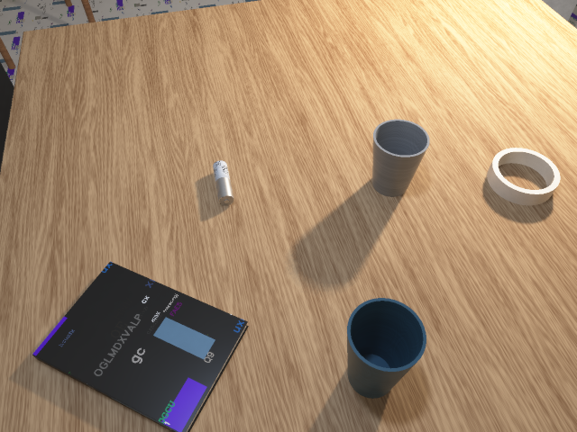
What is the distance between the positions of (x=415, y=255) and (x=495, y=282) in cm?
10.0

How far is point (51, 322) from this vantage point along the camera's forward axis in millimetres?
544

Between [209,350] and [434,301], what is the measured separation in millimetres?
269

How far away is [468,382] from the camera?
19.65 inches

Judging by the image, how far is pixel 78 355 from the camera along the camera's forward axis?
50.6 centimetres

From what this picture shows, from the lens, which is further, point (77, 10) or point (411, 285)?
point (77, 10)

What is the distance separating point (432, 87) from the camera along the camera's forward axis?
0.82 metres

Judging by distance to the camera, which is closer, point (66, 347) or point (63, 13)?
point (66, 347)

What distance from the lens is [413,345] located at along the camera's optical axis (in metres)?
0.44

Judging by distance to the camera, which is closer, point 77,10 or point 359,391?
point 359,391

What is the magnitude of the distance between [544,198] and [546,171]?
55mm

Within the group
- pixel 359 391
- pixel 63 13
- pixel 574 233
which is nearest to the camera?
pixel 359 391

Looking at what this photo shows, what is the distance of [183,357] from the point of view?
50.4 cm

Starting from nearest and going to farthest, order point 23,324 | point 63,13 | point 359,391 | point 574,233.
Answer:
point 359,391 < point 23,324 < point 574,233 < point 63,13

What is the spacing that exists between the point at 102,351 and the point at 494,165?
0.57 m

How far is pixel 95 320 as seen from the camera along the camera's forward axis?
0.53 metres

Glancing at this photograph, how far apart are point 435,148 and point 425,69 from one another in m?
0.21

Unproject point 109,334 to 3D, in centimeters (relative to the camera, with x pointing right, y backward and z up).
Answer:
(-20.0, -52.1, -13.2)

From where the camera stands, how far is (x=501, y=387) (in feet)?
1.63

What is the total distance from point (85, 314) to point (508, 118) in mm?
695

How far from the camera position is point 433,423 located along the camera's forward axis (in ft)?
1.55

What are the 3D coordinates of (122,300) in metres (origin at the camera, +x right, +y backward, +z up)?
(-0.195, -0.548, -0.099)

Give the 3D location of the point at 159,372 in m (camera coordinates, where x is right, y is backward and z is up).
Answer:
(-0.137, -0.495, -0.165)
